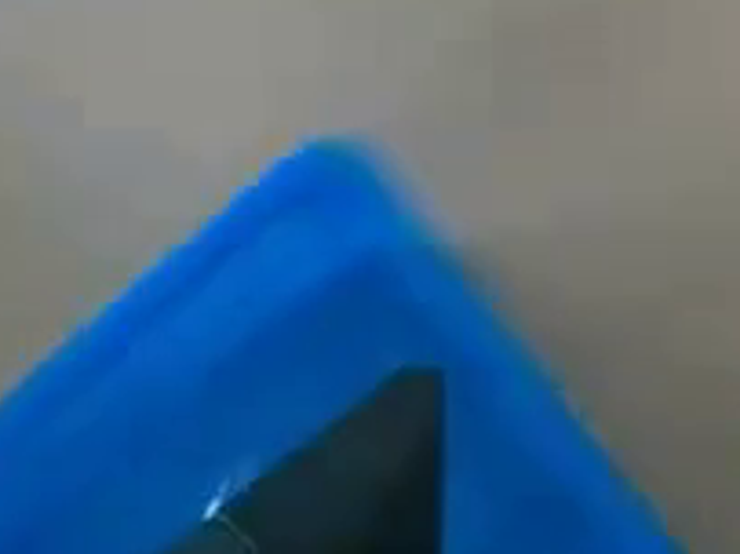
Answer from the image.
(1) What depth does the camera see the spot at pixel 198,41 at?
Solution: Around 9.8 inches
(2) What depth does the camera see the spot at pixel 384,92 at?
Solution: Around 9.4 inches
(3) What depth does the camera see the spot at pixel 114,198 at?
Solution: Around 10.2 inches
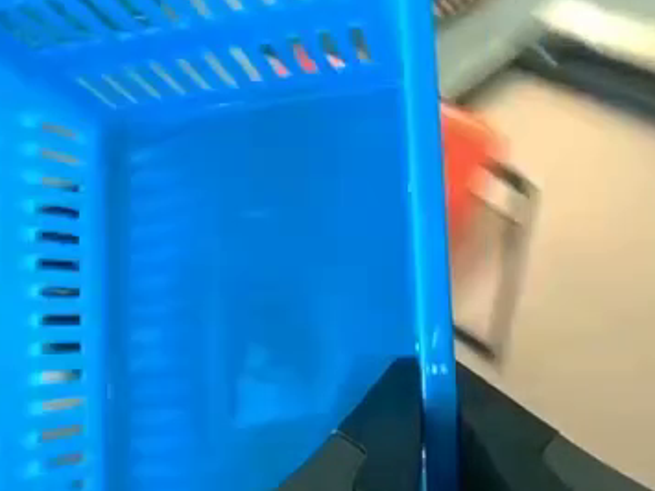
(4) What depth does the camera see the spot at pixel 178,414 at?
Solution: Around 6.8 inches
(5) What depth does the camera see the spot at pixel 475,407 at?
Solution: Around 3.2 inches
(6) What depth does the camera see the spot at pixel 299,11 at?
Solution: Around 6.2 inches
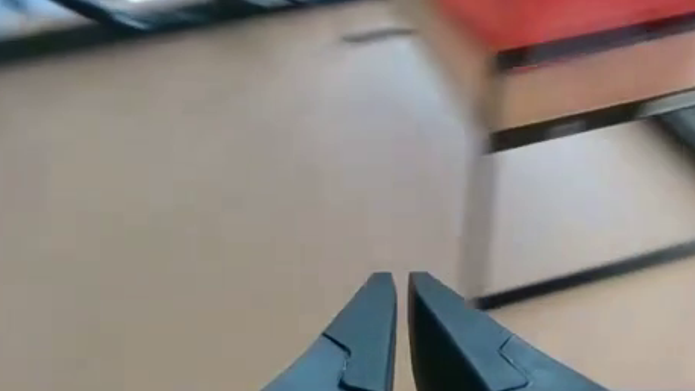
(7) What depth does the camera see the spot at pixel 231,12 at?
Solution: Around 28.0 inches
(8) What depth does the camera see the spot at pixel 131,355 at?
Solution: Around 12.9 inches
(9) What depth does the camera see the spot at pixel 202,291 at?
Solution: Around 14.3 inches
